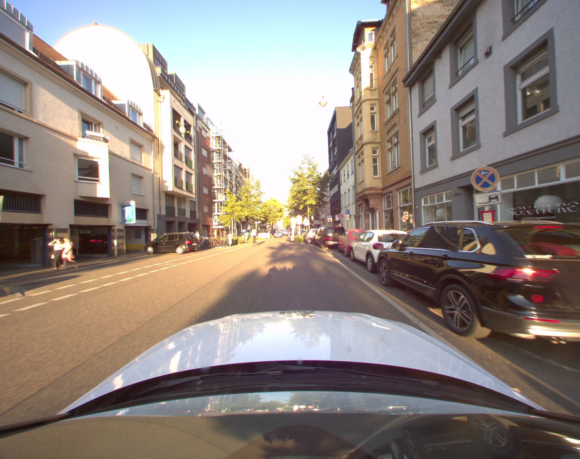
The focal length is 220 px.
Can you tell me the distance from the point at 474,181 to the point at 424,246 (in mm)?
2721

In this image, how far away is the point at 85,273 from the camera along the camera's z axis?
9.86 m

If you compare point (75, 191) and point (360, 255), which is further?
point (75, 191)

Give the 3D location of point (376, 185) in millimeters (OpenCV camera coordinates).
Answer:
(6374, -3250, 16870)

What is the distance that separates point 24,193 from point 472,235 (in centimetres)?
1763

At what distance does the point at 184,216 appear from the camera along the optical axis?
26.0 meters

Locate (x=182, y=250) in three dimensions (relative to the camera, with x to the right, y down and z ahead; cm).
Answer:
(-845, 167, 1641)

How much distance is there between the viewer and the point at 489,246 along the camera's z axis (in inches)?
112

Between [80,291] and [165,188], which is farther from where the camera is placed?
[165,188]

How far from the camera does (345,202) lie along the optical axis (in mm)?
30447

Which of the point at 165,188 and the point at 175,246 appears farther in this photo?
the point at 165,188

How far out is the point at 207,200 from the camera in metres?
32.6

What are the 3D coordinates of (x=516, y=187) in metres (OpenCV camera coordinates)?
(7.05, -1.28, 6.89)

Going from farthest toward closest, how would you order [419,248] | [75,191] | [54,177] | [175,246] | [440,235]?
[175,246] → [75,191] → [54,177] → [419,248] → [440,235]

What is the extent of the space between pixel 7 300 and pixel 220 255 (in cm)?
879

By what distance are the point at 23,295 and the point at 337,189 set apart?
3254 centimetres

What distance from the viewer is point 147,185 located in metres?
19.4

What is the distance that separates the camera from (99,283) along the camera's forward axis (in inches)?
297

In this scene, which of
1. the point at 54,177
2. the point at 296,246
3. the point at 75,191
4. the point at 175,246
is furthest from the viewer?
the point at 296,246

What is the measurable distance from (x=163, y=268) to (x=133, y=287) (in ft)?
12.2

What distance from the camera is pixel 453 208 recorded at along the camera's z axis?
9506 millimetres

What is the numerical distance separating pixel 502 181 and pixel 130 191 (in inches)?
888

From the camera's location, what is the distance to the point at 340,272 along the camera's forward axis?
7.54 meters
